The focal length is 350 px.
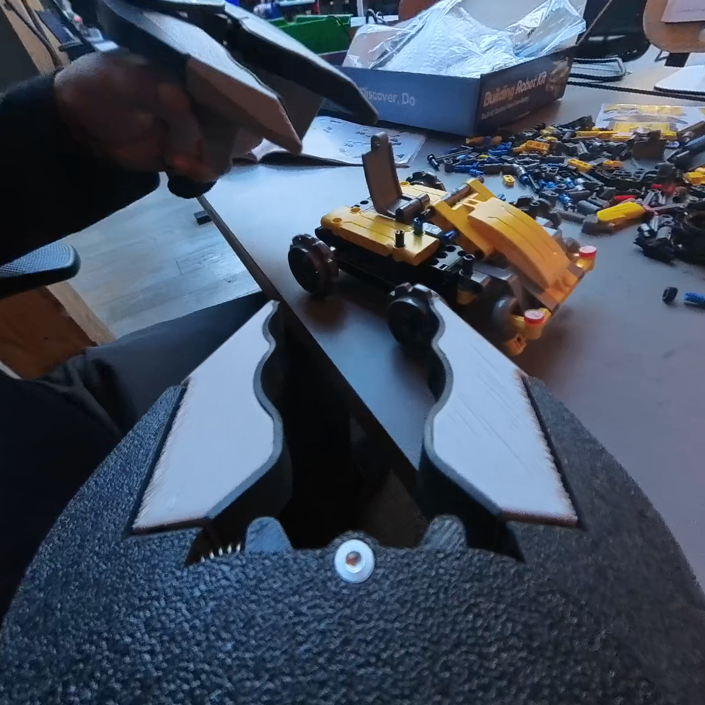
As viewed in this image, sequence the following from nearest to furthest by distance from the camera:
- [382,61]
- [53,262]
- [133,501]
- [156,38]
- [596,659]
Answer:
[596,659] < [133,501] < [156,38] < [53,262] < [382,61]

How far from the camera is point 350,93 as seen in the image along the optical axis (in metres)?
0.21

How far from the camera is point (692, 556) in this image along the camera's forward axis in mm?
113

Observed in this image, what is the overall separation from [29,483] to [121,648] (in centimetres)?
23.0

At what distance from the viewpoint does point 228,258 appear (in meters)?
1.59

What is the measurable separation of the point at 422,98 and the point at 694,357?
38.2 cm

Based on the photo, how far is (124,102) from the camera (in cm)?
21.4

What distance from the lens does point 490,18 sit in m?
0.54

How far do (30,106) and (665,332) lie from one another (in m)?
0.41

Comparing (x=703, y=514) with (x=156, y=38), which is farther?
(x=156, y=38)

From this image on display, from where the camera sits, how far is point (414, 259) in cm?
17.7

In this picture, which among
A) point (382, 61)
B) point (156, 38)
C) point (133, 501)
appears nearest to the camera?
point (133, 501)

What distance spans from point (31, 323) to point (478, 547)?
1.11 m

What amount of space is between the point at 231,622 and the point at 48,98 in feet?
1.10

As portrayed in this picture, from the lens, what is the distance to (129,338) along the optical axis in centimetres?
34.4

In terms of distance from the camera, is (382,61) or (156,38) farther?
(382,61)

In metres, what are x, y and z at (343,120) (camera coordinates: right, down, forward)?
(-0.012, -0.316, 0.457)

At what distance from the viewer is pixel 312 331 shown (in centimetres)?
20.3

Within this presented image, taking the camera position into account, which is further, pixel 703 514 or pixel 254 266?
pixel 254 266

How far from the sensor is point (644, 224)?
0.758 feet

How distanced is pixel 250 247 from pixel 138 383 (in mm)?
148

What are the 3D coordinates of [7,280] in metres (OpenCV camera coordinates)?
(-0.327, -0.070, 0.333)

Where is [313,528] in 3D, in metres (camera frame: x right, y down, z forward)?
(-0.027, 0.121, 0.249)
